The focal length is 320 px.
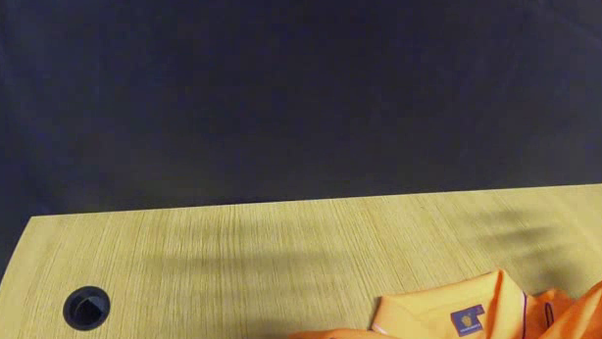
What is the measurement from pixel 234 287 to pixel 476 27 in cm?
36.3

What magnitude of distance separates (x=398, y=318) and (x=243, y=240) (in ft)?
0.61

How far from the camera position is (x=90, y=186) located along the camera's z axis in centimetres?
33.3

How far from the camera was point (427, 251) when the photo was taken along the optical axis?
32.4 centimetres

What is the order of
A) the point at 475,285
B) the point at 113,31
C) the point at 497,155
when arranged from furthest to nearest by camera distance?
the point at 497,155
the point at 475,285
the point at 113,31

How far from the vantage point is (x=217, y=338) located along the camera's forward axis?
0.23 metres

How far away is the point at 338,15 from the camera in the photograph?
9.24 inches

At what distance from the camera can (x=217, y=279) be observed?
0.28 meters

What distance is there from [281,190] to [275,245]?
0.255 ft

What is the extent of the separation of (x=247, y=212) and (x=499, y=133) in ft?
1.08

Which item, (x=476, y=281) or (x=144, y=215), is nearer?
(x=476, y=281)

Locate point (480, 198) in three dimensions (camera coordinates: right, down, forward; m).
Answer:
(0.266, 0.042, 0.409)

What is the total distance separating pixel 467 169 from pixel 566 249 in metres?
0.21

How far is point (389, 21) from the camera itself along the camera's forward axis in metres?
0.24

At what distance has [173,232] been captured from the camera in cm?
33.4

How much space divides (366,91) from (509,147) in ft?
0.73

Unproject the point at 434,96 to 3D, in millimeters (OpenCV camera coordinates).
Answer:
(134, -89, 293)

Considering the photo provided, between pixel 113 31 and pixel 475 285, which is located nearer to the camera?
pixel 113 31

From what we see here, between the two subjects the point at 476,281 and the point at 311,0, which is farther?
the point at 476,281

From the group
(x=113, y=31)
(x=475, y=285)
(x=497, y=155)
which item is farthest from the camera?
(x=497, y=155)

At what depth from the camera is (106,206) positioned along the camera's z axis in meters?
0.36

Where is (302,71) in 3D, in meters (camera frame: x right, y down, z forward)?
(0.000, -0.101, 0.270)

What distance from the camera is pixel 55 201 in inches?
13.41
